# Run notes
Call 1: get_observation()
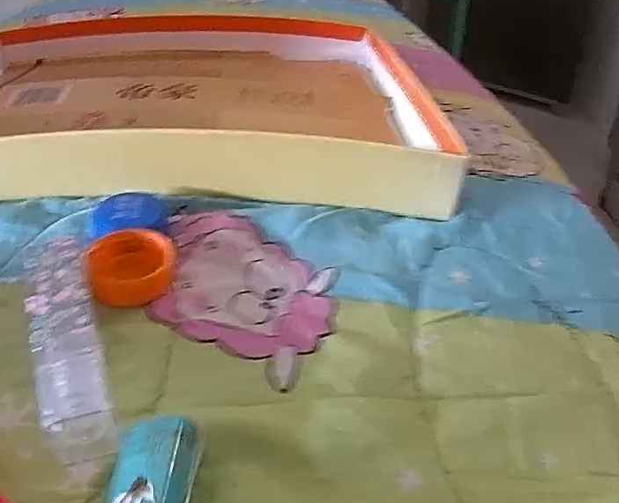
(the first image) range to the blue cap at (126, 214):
0.200 meters.
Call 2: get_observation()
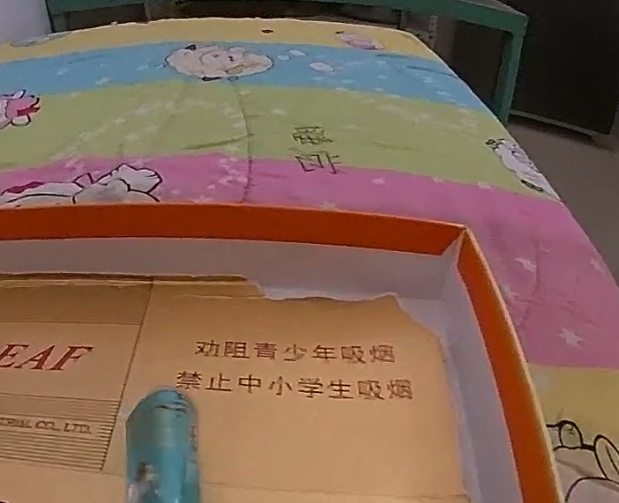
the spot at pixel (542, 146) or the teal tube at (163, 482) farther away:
The spot at pixel (542, 146).
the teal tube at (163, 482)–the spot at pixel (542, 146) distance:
1.943 meters.
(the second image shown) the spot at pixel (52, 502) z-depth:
0.117 meters.
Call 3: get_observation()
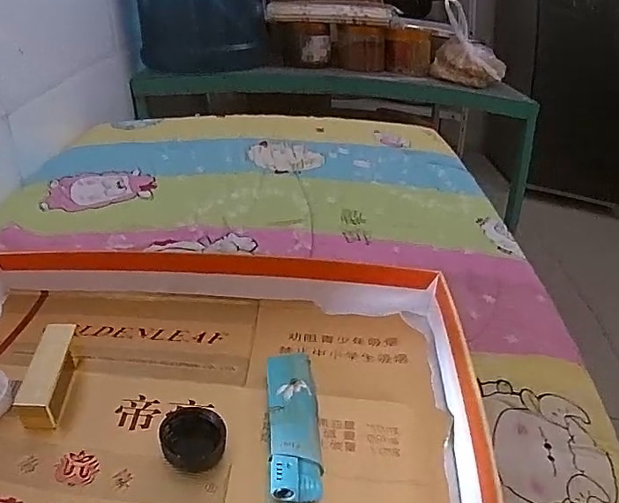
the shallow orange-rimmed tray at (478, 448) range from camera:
0.222 meters.
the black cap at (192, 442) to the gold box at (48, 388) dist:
0.077 meters.
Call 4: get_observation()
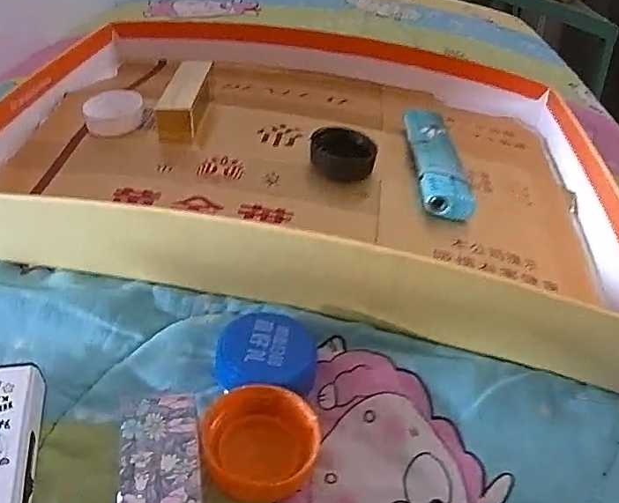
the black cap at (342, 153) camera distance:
0.252 meters.
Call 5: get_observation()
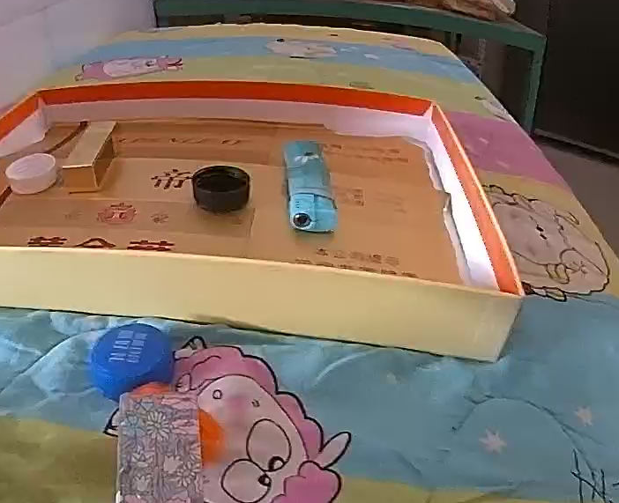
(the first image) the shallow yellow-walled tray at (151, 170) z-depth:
0.226 meters.
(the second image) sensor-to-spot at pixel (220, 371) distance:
0.164 meters.
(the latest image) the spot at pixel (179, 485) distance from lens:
0.107 meters.
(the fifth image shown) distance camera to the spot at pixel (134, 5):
0.910 meters.
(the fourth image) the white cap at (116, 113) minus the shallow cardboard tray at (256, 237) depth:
0.093 meters.
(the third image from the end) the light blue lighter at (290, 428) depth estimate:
0.234 meters.
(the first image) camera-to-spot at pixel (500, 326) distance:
0.199 meters.
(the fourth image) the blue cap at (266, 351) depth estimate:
0.150 meters.
